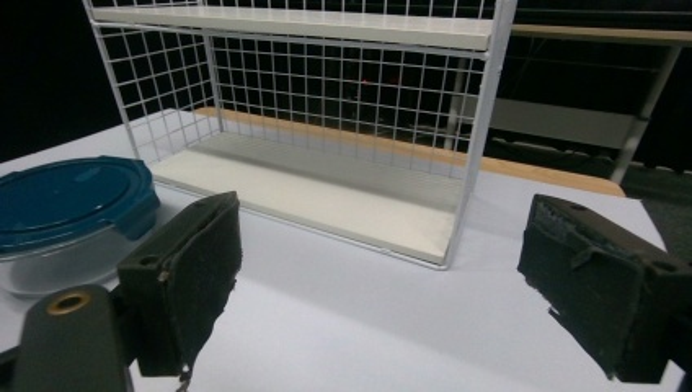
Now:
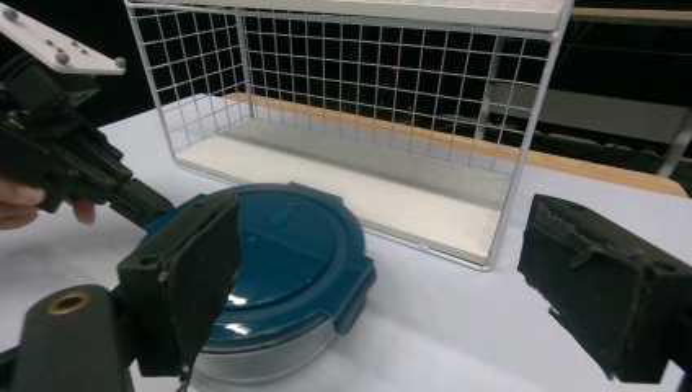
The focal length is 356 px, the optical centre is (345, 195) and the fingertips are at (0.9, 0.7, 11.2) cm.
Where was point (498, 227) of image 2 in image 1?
[455, 229]
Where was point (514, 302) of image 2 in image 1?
[470, 298]
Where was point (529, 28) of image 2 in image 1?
[466, 48]
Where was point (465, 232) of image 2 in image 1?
[424, 235]
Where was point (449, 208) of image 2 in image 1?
[410, 213]
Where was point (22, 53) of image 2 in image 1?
out of view
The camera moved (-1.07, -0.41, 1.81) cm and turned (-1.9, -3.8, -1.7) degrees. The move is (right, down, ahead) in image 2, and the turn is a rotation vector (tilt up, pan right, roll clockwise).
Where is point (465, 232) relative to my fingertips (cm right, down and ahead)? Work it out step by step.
Same point in image 1: (424, 235)
Lens distortion: small, but the parallax is too slight for a reliable depth
Estimated depth ≈ 32.8 cm
Right of the camera = (x - centre x) × depth / focal length = (465 - 345) × 32.8 / 356 = 11.1 cm
Down from the camera = (y - centre y) × depth / focal length = (232 - 195) × 32.8 / 356 = 3.4 cm
Offset = (right, down, depth) - fingertips = (11.1, 3.4, 32.8) - (0.9, 0.7, 11.2) = (10.2, 2.7, 21.6) cm
Between the fingers? no
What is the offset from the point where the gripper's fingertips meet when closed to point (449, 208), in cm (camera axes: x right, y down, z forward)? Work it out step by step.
Same point in image 1: (410, 213)
Lens distortion: small
Without the rotation = (410, 213) rotated by (1.9, 3.8, 1.7) degrees = (434, 204)
Parallax in x = 434 - 449 = -15 px
Pixels from centre = 434 - 345 = 89 px
Depth = (focal length × move right - pixels from centre × move ahead) / parallax = (356 × (-1.07) - 89 × 1.81) / (-15) = (-380.92 - 161.09) / (-15) = -542.01 / (-15) = 36.1 cm
Right of the camera = (x - centre x) × depth / focal length = (449 - 345) × 36.1 / 356 = 10.5 cm
Down from the camera = (y - centre y) × depth / focal length = (208 - 195) × 36.1 / 356 = 1.3 cm
Offset = (right, down, depth) - fingertips = (10.5, 1.3, 36.1) - (0.9, 0.7, 11.2) = (9.6, 0.6, 24.9) cm
Between the fingers? no
